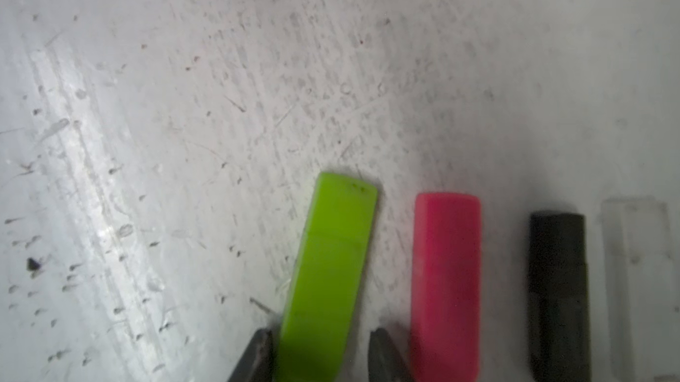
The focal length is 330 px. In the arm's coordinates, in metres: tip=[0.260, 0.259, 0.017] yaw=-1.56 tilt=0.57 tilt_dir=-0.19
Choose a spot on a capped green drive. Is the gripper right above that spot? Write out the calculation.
Capped green drive: pixel (330, 279)
Going straight down, the gripper lands at: (322, 347)
Offset right in the picture ≈ 0.001 m
Offset up in the picture ≈ 0.019 m
Picture right, in the arm's axes = (cos(yaw), sin(yaw)) = (cos(-1.56), sin(-1.56)) = (0.011, -1.000)
Picture up, in the arm's axes = (-sin(yaw), cos(yaw)) = (1.000, 0.011)
Move = offset right × picture right + offset up × picture up = 0.001 × (0.011, -1.000) + 0.019 × (1.000, 0.011) = (0.019, -0.001) m
Target = tip + move = (0.260, 0.259) + (0.019, -0.001) = (0.279, 0.258) m
Distance to move = √(0.019² + (-0.001)²) = 0.019 m
Lined up (within 0.02 m)? 0.019 < 0.02, so yes
